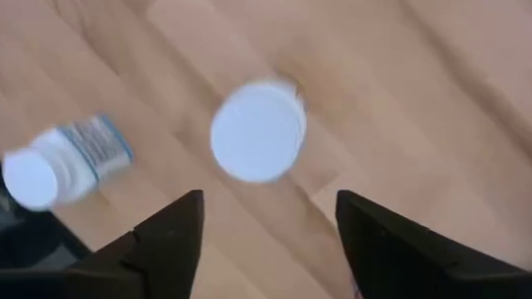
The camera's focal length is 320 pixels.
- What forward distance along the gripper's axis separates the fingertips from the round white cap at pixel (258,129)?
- Roughly 1.7 in ahead of the tips.
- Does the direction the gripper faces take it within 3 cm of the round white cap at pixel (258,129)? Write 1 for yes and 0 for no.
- 1
